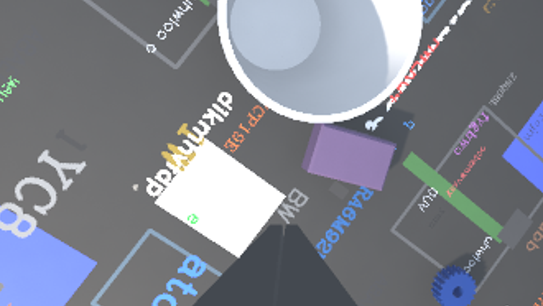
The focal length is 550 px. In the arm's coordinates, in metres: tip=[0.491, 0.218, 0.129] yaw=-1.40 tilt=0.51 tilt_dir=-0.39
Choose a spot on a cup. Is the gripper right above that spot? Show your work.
Cup: at (320, 15)
Where the gripper would land: (213, 123)
Offset right in the picture ≈ 0.060 m
Offset up in the picture ≈ 0.058 m
Picture right, in the arm's axes = (cos(yaw), sin(yaw)) = (cos(-1.40), sin(-1.40)) = (0.170, -0.985)
Picture up, in the arm's axes = (-sin(yaw), cos(yaw)) = (0.985, 0.170)
Move = offset right · picture right + offset up · picture up = 0.060 · (0.170, -0.985) + 0.058 · (0.985, 0.170) = (0.067, -0.049) m
Target = tip + move = (0.491, 0.218) + (0.067, -0.049) = (0.558, 0.169) m
Length of the move = √(0.067² + (-0.049)²) = 0.083 m
Lined up (within 0.02 m)? 0.083 ≥ 0.02, so no
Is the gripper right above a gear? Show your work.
Gear: at (453, 288)
Where the gripper would land: (213, 123)
Offset right in the picture ≈ 0.142 m
Offset up in the picture ≈ -0.111 m
Picture right, in the arm's axes = (cos(yaw), sin(yaw)) = (cos(-1.40), sin(-1.40)) = (0.170, -0.985)
Picture up, in the arm's axes = (-sin(yaw), cos(yaw)) = (0.985, 0.170)
Move = offset right · picture right + offset up · picture up = 0.142 · (0.170, -0.985) + (-0.111) · (0.985, 0.170) = (-0.085, -0.159) m
Target = tip + move = (0.491, 0.218) + (-0.085, -0.159) = (0.406, 0.059) m
Length of the move = √((-0.085)² + (-0.159)²) = 0.180 m
Lined up (within 0.02 m)? 0.180 ≥ 0.02, so no
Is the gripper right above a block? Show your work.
Block: at (348, 155)
Where the gripper would land: (213, 123)
Offset right in the picture ≈ 0.071 m
Offset up in the picture ≈ -0.019 m
Picture right, in the arm's axes = (cos(yaw), sin(yaw)) = (cos(-1.40), sin(-1.40)) = (0.170, -0.985)
Picture up, in the arm's axes = (-sin(yaw), cos(yaw)) = (0.985, 0.170)
Move = offset right · picture right + offset up · picture up = 0.071 · (0.170, -0.985) + (-0.019) · (0.985, 0.170) = (-0.007, -0.073) m
Target = tip + move = (0.491, 0.218) + (-0.007, -0.073) = (0.484, 0.145) m
Length of the move = √((-0.007)² + (-0.073)²) = 0.073 m
Lined up (within 0.02 m)? 0.073 ≥ 0.02, so no
